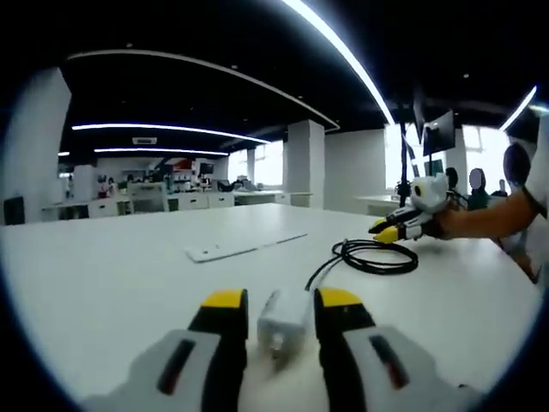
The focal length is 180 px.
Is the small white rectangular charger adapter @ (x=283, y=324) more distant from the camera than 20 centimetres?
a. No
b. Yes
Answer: a.
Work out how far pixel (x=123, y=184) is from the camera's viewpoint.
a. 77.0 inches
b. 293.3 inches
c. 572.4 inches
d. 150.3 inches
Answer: d.
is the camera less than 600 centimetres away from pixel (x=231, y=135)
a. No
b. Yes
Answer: b.
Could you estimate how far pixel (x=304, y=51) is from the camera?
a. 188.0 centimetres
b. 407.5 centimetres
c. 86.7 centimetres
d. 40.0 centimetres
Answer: a.
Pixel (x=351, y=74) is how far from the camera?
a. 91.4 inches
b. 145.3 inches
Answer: a.
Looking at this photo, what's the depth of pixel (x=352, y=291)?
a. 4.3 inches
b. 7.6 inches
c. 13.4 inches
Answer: b.
